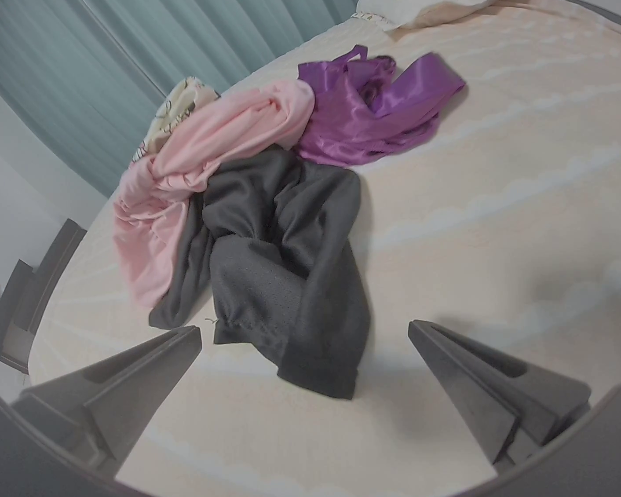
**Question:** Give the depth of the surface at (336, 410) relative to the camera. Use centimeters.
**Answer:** approximately 11.3 centimeters

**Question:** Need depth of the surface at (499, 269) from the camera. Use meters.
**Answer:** approximately 0.107 meters

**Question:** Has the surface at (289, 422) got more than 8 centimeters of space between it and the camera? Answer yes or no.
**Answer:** yes

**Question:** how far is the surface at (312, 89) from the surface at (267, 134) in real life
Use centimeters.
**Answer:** approximately 11.4 centimeters

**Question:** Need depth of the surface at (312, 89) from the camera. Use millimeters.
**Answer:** approximately 248 millimeters

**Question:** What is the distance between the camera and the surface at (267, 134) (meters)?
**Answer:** approximately 0.201 meters

